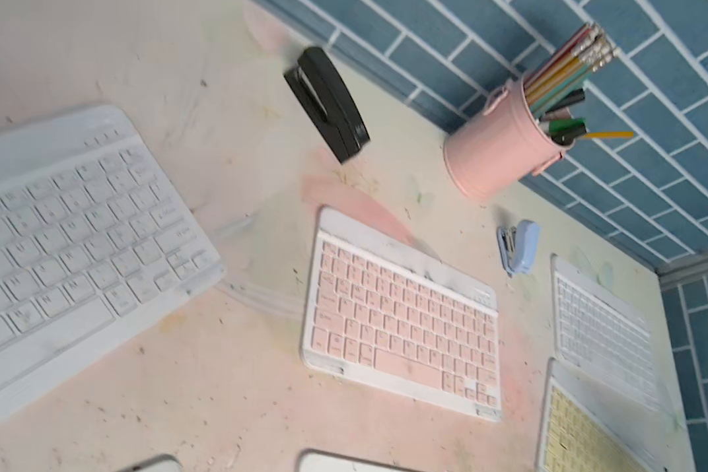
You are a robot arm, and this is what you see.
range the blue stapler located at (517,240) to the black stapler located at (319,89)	11.6 in.
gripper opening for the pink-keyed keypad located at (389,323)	3.9 in.
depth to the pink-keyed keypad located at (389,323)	16.5 in.
